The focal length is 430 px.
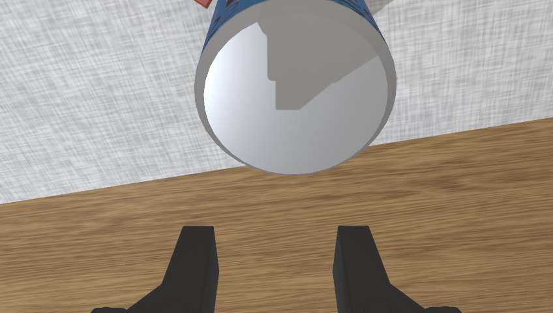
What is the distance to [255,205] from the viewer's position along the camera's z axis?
1.125 feet

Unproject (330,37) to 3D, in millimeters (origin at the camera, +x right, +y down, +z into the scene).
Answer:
(18, -39, 141)

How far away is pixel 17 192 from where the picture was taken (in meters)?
0.329

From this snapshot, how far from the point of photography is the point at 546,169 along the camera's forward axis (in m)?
0.322

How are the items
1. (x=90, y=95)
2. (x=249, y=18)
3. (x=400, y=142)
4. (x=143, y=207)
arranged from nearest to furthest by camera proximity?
(x=249, y=18), (x=90, y=95), (x=400, y=142), (x=143, y=207)

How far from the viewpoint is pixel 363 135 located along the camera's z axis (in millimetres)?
165

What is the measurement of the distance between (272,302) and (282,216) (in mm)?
118

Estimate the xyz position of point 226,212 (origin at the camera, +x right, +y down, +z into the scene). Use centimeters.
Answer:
(-4.0, 4.5, 34.7)

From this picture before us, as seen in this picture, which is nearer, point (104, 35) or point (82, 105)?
point (104, 35)

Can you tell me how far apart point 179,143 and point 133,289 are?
0.185m

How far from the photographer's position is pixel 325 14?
0.137 m

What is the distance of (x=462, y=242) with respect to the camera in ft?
1.217

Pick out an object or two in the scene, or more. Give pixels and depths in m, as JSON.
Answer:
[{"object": "can", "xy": [294, 83], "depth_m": 0.151}]

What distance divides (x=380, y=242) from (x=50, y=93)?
0.908 ft

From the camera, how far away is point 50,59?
0.263 m

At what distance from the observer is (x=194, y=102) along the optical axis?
11.09 inches

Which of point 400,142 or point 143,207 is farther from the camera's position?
point 143,207

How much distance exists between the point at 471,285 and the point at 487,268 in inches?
1.03
